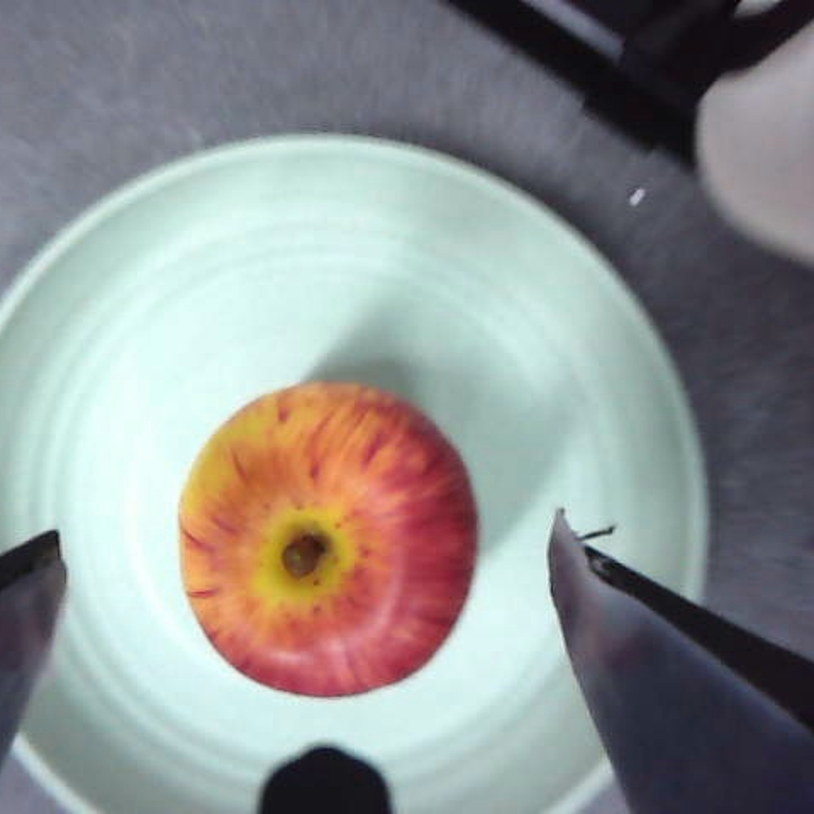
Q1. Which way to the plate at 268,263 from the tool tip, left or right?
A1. left

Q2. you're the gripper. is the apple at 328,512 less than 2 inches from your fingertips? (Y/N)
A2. Y

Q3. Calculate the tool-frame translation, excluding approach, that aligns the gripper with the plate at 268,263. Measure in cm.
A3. 1.3 centimeters left; 3.0 centimeters up

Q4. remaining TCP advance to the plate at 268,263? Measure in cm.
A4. approximately 10.6 centimeters

